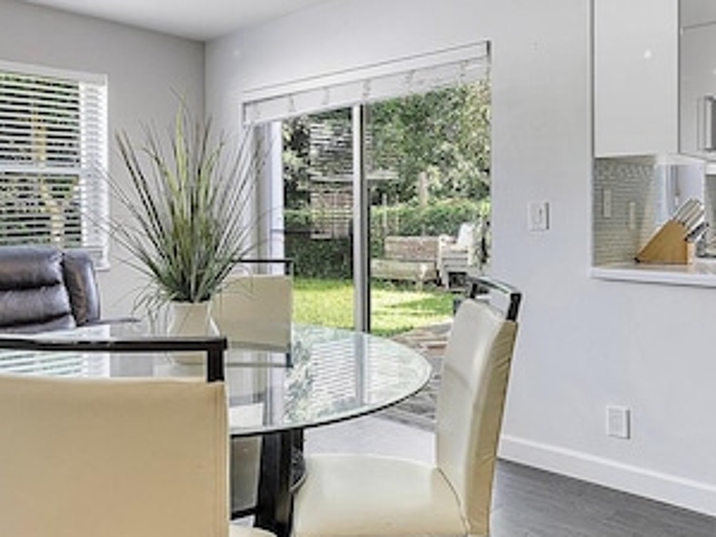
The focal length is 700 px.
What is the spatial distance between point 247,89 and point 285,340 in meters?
2.63

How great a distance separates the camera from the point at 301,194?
464cm

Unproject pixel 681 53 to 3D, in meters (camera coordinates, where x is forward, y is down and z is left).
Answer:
(2.98, -0.89, -1.30)

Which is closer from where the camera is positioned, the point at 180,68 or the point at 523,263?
the point at 523,263

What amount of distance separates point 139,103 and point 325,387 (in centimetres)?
332

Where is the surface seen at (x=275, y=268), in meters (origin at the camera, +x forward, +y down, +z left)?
(5.00, -0.01, 0.61)

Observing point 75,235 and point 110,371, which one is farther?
point 75,235

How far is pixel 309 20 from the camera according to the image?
4271 millimetres

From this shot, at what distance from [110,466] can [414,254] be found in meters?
3.12

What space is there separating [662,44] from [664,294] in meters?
1.03

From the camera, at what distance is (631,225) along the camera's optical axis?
354 cm

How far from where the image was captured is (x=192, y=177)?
2038 mm

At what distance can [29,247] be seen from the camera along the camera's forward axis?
3.86 m

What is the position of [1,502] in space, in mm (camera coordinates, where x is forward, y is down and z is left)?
(1158, 394, 606)

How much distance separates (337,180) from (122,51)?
1690mm

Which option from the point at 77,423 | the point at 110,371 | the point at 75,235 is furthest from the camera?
the point at 75,235

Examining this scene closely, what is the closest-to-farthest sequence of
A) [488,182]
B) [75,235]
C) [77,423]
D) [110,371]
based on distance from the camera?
[77,423]
[110,371]
[488,182]
[75,235]

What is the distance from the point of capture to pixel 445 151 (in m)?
3.91

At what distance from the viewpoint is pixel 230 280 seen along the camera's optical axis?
2817 mm

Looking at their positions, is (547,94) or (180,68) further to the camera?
(180,68)

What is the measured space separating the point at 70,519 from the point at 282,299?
6.06ft

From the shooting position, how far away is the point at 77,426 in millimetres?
1110

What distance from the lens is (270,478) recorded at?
1787 mm
